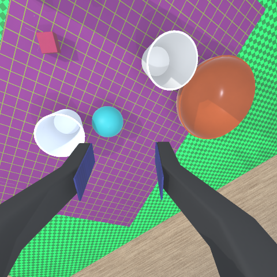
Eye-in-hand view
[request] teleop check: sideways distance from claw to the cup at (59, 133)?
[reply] From here, 16.5 centimetres left.
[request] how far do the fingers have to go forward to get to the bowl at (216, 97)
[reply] Still 33.1 centimetres.
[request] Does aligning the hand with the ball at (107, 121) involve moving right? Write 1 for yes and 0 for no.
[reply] 0
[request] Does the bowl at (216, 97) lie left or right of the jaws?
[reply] Right, as far as I can tell.
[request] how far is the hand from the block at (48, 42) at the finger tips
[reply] Approximately 28.4 centimetres.
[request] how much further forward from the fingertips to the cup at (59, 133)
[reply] 24.6 centimetres in the pointing direction.
